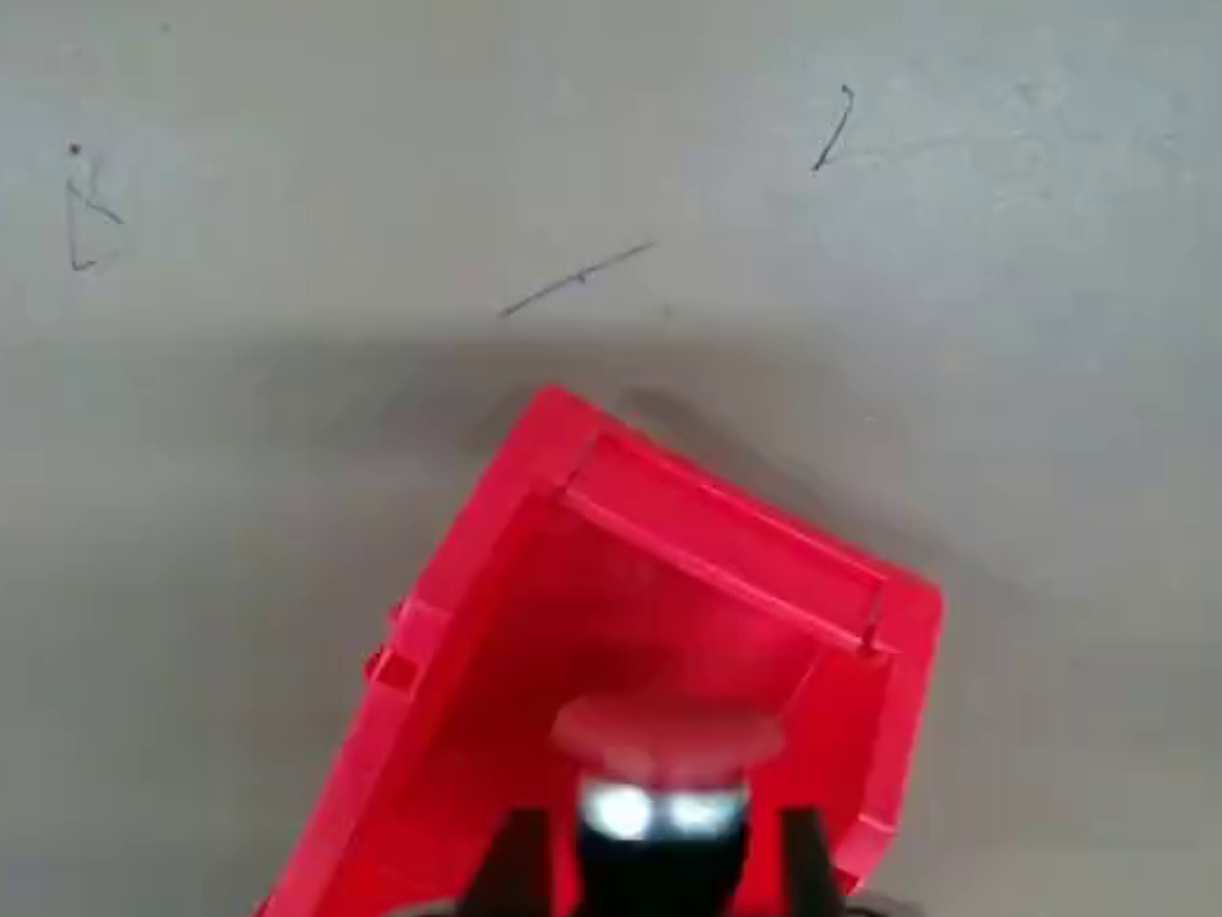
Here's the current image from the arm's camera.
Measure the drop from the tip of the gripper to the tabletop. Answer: 0.108 m
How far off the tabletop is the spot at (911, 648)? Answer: 0.047 m
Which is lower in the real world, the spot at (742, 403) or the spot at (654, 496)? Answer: The spot at (742, 403)
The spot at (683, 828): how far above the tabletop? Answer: 0.118 m
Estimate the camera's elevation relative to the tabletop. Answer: 0.241 m
